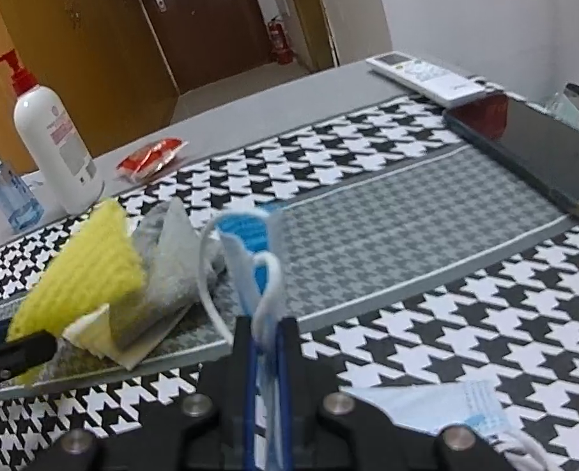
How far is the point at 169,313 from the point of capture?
0.699ft

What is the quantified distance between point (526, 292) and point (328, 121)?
0.889 feet

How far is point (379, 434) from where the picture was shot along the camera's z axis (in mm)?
68

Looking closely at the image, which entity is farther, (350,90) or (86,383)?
(350,90)

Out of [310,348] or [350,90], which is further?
[350,90]

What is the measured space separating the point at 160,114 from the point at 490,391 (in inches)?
119.26

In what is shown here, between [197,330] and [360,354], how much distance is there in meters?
0.10

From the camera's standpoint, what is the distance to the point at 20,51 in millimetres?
1081

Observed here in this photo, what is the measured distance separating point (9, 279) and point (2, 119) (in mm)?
1304

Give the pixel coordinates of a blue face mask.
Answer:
[248,253]

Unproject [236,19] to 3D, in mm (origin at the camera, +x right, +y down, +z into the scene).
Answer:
(-482, -2071, 3334)

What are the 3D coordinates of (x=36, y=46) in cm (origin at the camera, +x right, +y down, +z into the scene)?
(-101.4, -76.5, 120.3)

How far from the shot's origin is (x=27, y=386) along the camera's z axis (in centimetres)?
21.1

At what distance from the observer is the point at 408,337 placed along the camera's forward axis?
177 mm

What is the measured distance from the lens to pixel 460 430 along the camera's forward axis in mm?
67

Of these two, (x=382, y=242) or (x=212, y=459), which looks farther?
(x=382, y=242)

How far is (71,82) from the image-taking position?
4.857 feet

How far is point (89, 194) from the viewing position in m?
0.39
